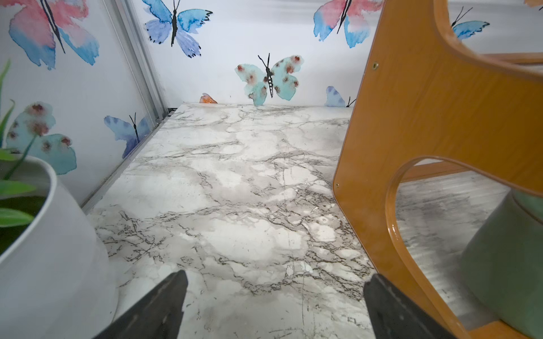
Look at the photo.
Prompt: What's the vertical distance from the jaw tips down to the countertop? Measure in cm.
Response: I'd estimate 9.4 centimetres.

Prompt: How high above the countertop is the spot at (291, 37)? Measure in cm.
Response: Its height is 13.1 centimetres.

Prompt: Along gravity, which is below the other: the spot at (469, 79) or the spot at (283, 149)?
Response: The spot at (283, 149) is lower.

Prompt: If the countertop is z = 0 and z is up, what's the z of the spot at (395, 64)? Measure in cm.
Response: Its height is 15.9 centimetres.

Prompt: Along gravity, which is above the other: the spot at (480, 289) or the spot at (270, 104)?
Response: The spot at (480, 289) is higher.

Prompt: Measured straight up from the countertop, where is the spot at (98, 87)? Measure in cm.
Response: It's 6.7 centimetres up.

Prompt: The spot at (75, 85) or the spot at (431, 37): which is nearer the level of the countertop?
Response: The spot at (75, 85) is lower.

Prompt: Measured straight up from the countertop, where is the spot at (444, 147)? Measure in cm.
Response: Its height is 13.2 centimetres.

